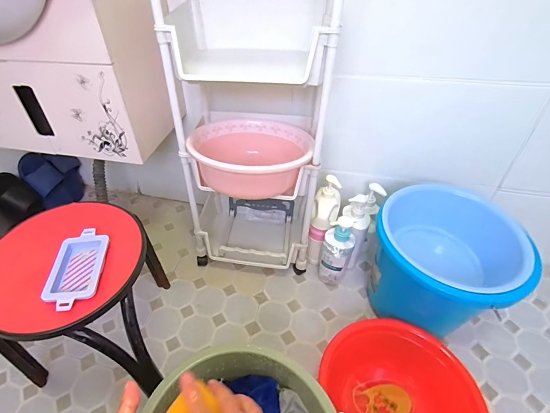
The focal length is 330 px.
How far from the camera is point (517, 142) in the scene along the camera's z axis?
889 mm

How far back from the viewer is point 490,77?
2.689ft

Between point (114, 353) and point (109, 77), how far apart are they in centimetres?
53.9

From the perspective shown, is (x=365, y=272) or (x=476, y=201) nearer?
(x=476, y=201)

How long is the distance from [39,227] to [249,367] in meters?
0.49

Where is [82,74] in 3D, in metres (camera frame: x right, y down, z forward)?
(-0.412, -0.280, 0.669)

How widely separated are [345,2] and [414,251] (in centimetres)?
63.2

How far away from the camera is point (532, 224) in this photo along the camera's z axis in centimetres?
101.6

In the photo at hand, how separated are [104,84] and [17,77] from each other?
0.24 metres

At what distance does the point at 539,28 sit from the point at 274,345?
3.060ft

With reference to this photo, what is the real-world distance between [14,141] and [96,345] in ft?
2.23

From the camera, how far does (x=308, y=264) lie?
3.501 ft

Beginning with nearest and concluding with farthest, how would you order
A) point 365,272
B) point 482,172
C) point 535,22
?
1. point 535,22
2. point 482,172
3. point 365,272

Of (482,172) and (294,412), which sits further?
(482,172)

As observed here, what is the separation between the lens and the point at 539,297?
103.8 centimetres

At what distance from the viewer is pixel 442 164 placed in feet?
3.21

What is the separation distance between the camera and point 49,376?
2.616 ft

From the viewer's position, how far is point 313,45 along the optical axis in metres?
0.58

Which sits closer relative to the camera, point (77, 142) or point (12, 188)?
point (77, 142)

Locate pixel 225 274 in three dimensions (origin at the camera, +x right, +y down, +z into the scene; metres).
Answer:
(-0.161, 0.218, 1.046)

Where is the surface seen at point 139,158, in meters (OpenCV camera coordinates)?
(-0.341, -0.119, 0.797)

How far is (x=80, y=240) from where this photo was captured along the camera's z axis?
1.848ft

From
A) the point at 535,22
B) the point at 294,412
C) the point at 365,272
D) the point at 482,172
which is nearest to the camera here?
the point at 294,412
